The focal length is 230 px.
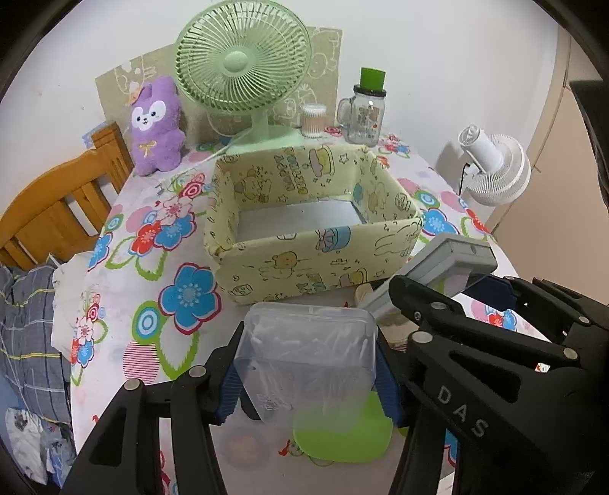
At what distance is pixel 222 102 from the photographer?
284 mm

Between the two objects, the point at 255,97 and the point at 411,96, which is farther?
the point at 411,96

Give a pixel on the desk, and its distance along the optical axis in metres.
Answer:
(126, 305), 0.236 metres

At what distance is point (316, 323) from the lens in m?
0.094

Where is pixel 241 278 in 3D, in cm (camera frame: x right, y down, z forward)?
(-5.7, 1.1, 19.7)

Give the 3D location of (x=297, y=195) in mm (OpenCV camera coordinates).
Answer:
(-13, -97, 313)

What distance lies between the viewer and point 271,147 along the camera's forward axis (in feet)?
1.383

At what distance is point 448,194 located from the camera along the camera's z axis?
1.274ft

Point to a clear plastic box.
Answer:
(305, 354)

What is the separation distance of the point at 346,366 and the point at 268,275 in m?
0.131

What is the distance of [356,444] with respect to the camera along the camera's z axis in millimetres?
161

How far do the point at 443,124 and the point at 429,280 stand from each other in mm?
797

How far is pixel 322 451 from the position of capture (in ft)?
0.516

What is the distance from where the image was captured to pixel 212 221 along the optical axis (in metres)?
0.185

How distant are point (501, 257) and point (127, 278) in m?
0.590

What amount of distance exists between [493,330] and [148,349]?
0.295 m

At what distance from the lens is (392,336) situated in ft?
0.728

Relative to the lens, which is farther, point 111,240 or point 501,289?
point 111,240

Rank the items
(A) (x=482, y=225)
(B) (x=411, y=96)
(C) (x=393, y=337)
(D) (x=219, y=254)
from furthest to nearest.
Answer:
(B) (x=411, y=96)
(A) (x=482, y=225)
(C) (x=393, y=337)
(D) (x=219, y=254)
